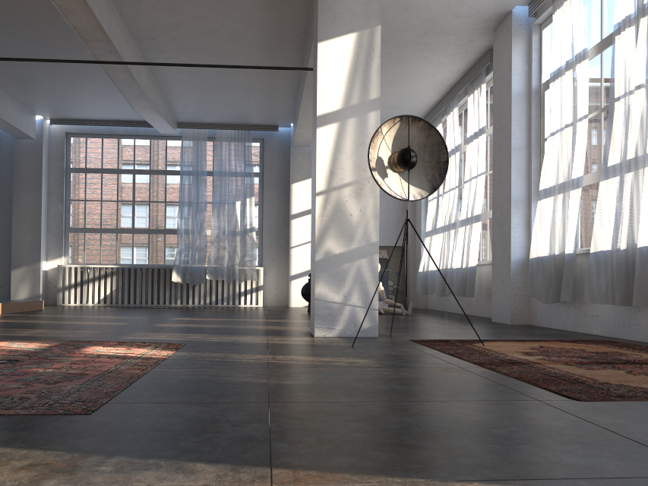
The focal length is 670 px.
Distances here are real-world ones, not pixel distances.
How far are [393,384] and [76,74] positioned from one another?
10.1 metres

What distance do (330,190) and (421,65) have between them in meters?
5.37

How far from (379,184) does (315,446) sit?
3877 millimetres

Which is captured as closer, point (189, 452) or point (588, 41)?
point (189, 452)

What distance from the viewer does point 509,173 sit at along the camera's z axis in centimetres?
856

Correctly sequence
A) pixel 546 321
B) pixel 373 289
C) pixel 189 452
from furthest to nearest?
pixel 546 321
pixel 373 289
pixel 189 452

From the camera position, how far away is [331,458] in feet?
5.84

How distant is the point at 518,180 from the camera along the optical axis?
8.49 m

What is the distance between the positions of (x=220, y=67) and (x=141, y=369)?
20.3 feet

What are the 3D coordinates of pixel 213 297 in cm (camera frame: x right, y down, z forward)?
(-239, 117, 1447)

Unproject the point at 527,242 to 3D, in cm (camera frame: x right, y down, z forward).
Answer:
(256, 0, 846)

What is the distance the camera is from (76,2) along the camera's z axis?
7391 mm

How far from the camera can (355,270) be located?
6.15 m

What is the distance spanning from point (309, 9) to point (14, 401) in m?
7.12

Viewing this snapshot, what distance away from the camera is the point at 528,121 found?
8.55 metres

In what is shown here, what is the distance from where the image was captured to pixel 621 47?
630 centimetres

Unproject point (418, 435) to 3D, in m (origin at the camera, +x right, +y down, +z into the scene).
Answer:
(0.29, 0.60, 2.06)

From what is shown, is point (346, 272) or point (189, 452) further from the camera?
point (346, 272)

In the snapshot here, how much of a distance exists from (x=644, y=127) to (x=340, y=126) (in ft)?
8.67

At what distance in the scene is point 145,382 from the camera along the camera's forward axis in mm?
3148

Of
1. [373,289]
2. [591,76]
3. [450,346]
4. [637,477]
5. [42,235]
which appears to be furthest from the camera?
[42,235]

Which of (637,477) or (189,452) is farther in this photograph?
(189,452)

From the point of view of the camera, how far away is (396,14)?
8.78 meters
